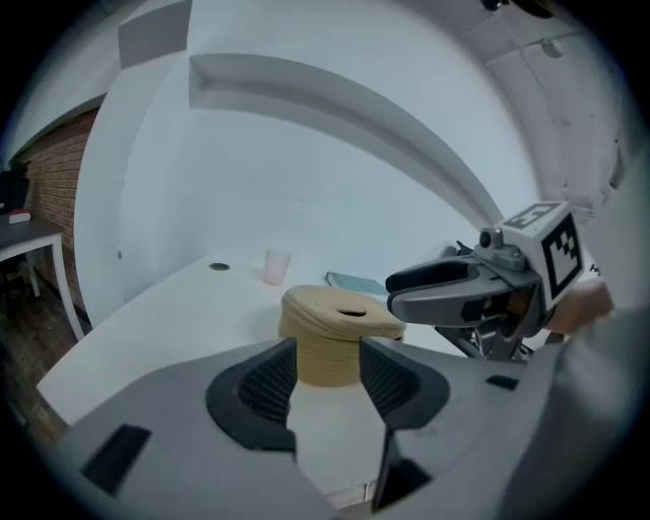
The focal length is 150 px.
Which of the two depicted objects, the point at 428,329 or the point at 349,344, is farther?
the point at 428,329

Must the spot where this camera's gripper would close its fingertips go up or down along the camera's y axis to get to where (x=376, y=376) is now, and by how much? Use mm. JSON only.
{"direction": "down", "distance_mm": 22}

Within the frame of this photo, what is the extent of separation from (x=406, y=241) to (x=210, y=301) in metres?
0.790

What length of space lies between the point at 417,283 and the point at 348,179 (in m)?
0.524

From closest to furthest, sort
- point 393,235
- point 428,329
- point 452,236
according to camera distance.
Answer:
point 428,329 < point 393,235 < point 452,236

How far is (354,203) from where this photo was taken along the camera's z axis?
59.1cm

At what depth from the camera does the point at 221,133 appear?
1.301 feet

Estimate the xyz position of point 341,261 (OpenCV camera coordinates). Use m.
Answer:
(0.063, 0.010, 0.642)

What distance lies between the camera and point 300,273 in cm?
60.6

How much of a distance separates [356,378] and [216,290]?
0.348 m

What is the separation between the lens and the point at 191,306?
23.7 centimetres

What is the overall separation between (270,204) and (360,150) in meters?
0.413

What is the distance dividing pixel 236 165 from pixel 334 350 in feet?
2.026

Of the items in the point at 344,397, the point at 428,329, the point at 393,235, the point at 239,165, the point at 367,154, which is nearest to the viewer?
the point at 344,397

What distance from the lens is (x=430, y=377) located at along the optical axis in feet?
0.155

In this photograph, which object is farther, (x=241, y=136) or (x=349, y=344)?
(x=241, y=136)

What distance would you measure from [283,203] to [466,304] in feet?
1.835

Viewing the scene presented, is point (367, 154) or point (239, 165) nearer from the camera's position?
point (239, 165)

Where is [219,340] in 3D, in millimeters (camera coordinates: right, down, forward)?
(-168, 129, 196)

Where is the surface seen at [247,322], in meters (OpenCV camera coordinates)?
(-0.151, 0.121, 0.261)

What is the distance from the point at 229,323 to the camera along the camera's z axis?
239 mm

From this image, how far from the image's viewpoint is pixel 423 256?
0.756 metres

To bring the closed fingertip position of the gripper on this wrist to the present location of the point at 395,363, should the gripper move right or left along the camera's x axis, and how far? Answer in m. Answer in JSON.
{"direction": "right", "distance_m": 0.027}

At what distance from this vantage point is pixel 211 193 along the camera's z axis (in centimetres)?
44.8

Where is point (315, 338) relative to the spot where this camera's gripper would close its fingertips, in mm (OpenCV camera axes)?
(-21, 41, 58)

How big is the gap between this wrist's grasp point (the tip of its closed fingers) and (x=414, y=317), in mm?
65

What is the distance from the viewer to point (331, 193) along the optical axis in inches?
21.93
